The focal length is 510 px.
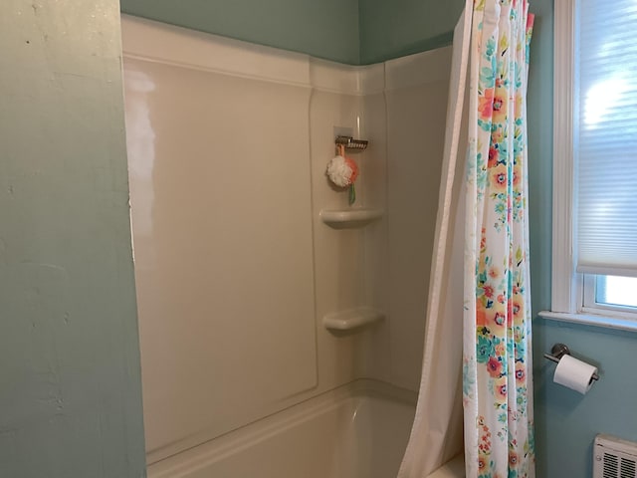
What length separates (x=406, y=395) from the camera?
7.31ft

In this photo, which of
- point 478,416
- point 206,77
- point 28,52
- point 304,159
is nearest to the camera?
point 28,52

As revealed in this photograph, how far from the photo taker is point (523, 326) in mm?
1534

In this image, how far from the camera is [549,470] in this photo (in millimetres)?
1735

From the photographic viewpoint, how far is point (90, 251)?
0.76 m

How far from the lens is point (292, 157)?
2029mm

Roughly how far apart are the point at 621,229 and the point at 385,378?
3.85 feet

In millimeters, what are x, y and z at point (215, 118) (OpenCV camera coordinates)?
(-359, -422, 1783)

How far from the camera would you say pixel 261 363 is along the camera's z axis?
1.96m

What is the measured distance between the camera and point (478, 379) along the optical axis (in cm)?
150

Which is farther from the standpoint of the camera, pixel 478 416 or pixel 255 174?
pixel 255 174

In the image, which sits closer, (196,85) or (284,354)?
(196,85)

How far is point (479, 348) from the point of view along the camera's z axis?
1.48 meters

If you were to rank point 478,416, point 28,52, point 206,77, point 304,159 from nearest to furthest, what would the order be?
point 28,52
point 478,416
point 206,77
point 304,159

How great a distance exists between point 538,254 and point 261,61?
47.3 inches

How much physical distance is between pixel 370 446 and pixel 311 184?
1167 mm

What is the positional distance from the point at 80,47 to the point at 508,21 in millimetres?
1181

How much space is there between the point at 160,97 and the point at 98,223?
997 mm

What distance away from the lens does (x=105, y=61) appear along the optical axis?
0.76m

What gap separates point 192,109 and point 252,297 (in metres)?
0.71

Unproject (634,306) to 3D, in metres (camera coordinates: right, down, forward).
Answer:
(0.98, 0.21, 1.58)

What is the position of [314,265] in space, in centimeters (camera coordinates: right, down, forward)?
(-2, 11, 215)

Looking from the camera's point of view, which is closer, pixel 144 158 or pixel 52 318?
pixel 52 318
